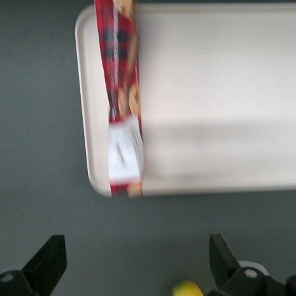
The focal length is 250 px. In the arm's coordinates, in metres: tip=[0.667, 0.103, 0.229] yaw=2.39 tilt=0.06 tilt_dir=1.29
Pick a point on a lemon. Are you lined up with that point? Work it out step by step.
Lemon: pixel (186, 292)
Going straight down, the gripper lands at: (140, 167)
Offset right in the picture ≈ 0.073 m
Offset up in the picture ≈ -0.236 m
Picture right, in the arm's axes = (cos(yaw), sin(yaw)) = (cos(2.39), sin(2.39)) = (-0.731, 0.683)
Picture up, in the arm's axes = (-sin(yaw), cos(yaw)) = (-0.683, -0.731)
Move = offset right × picture right + offset up × picture up = 0.073 × (-0.731, 0.683) + (-0.236) × (-0.683, -0.731) = (0.108, 0.222) m
New position = tip + move = (0.667, 0.103) + (0.108, 0.222) = (0.775, 0.325) m
Distance to move = √(0.108² + 0.222²) = 0.247 m
Lined up (within 0.02 m)? 0.247 ≥ 0.02, so no
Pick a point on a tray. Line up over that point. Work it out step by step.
Tray: pixel (235, 95)
Going straight down, the gripper lands at: (140, 167)
Offset right in the picture ≈ 0.138 m
Offset up in the picture ≈ 0.094 m
Picture right, in the arm's axes = (cos(yaw), sin(yaw)) = (cos(2.39), sin(2.39)) = (-0.731, 0.683)
Picture up, in the arm's axes = (-sin(yaw), cos(yaw)) = (-0.683, -0.731)
Move = offset right × picture right + offset up × picture up = 0.138 × (-0.731, 0.683) + 0.094 × (-0.683, -0.731) = (-0.165, 0.026) m
New position = tip + move = (0.667, 0.103) + (-0.165, 0.026) = (0.502, 0.129) m
Distance to move = √((-0.165)² + 0.026²) = 0.167 m
Already lined up (within 0.02 m)? 0.167 ≥ 0.02, so no
